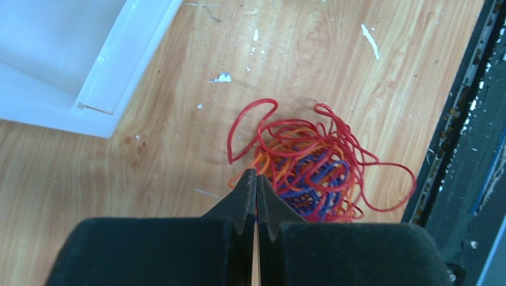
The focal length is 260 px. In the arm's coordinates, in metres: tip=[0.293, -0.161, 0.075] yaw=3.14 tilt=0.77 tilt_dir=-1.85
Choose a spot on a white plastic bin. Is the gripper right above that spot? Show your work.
White plastic bin: pixel (79, 44)
Spot straight below the gripper: (237, 156)
Error right in the image: about -0.107 m
Error up in the image: about 0.081 m
Image right, in the arm's axes = (cos(yaw), sin(yaw)) = (cos(3.14), sin(3.14)) = (-1.000, 0.002)
Image up, in the arm's axes = (-sin(yaw), cos(yaw)) = (-0.002, -1.000)
Move = error right * image right + error up * image up = -0.107 * (-1.000, 0.002) + 0.081 * (-0.002, -1.000) = (0.107, -0.081) m
Target = tip + move = (0.293, -0.161) + (0.107, -0.081) = (0.400, -0.242) m
Distance to move = sqrt(0.107^2 + (-0.081)^2) = 0.134 m
Lined up (within 0.02 m)? 0.134 >= 0.02, so no
